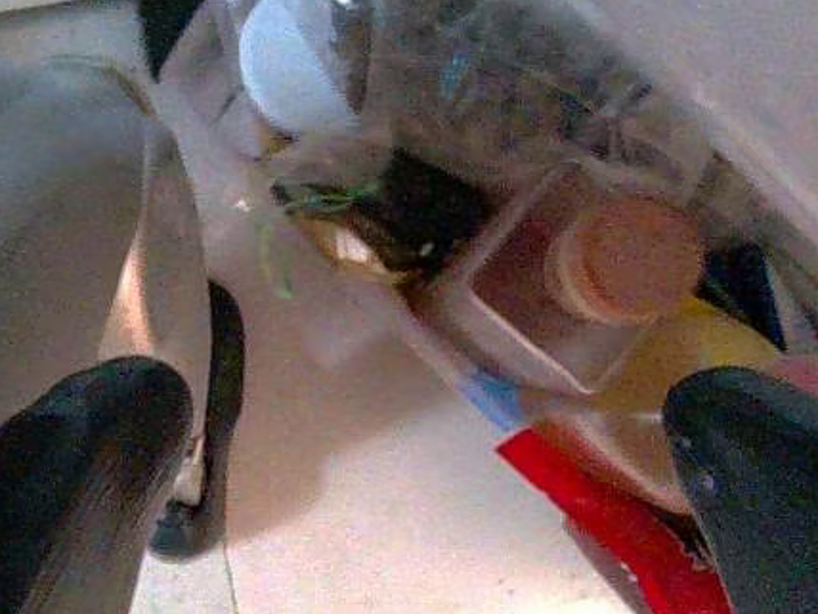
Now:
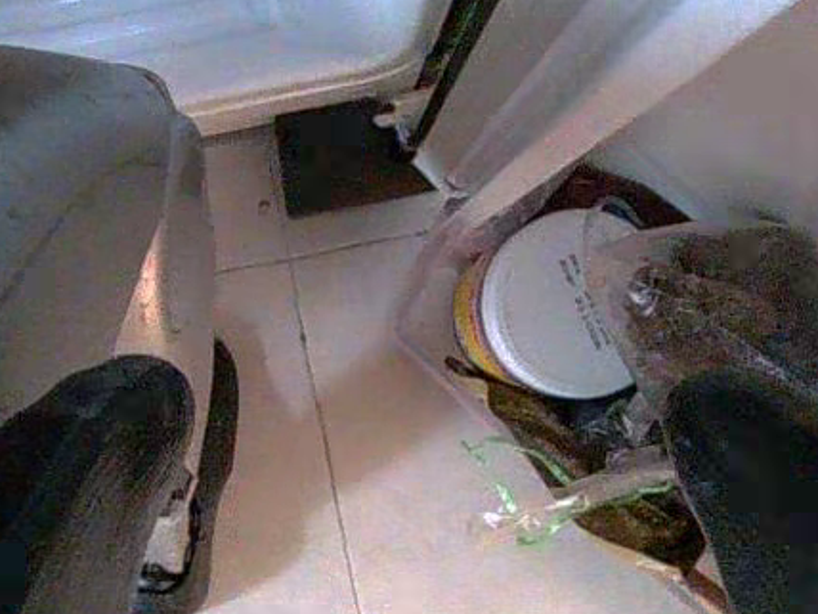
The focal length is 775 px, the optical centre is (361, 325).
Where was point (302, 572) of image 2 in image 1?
hidden
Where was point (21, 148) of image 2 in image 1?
moved
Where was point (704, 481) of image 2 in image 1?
on the gripper
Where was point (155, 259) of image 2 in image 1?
moved
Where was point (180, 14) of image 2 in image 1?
out of view
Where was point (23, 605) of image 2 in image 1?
on the gripper
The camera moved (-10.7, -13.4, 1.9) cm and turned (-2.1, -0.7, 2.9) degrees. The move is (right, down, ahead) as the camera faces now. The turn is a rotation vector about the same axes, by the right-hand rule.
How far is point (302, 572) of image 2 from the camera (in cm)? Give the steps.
In image 1: hidden, so can't triangulate
Depth ≈ 54.2 cm
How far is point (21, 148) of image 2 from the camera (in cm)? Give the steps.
In image 1: it moved, so can't triangulate
Depth ≈ 13.1 cm
